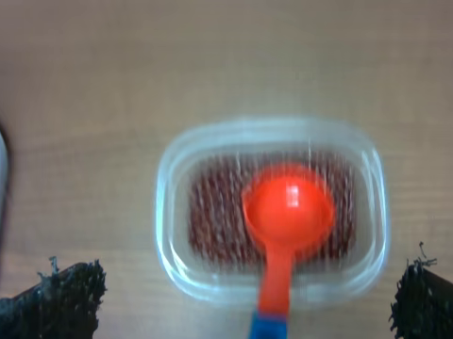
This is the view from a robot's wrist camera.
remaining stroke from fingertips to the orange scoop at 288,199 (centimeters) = 12.6
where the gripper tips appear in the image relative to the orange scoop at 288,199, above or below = below
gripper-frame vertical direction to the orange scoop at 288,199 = down
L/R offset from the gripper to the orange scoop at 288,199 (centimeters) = 2.5 right
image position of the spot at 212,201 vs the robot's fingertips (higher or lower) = higher
